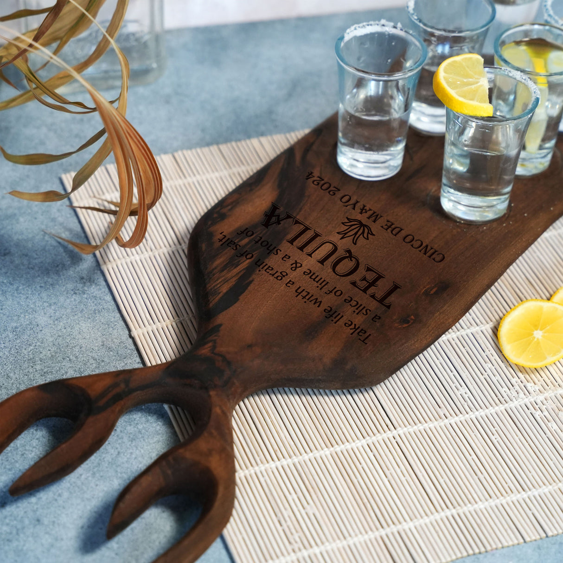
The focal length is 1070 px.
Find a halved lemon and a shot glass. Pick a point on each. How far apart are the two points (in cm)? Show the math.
Halved lemon: at (463, 85), depth ≈ 45.3 cm
Shot glass: at (375, 96), depth ≈ 47.9 cm
Offset in the image plane ≈ 3.5 cm
Depth offset = 47.9 - 45.3 = 2.6 cm
Straight-line distance = sqrt(offset in the image plane^2 + depth offset^2) = sqrt(3.5^2 + 2.6^2) = 4.4 cm
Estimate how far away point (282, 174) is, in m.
0.497
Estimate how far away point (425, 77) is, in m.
0.507
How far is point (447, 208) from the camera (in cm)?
48.1
